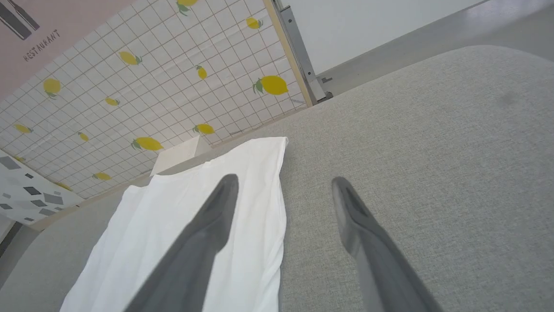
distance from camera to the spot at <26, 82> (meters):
0.756
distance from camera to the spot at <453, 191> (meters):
0.203
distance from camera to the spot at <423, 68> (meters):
0.346
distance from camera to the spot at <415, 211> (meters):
0.205
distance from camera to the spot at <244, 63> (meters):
0.770
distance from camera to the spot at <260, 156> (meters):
0.330
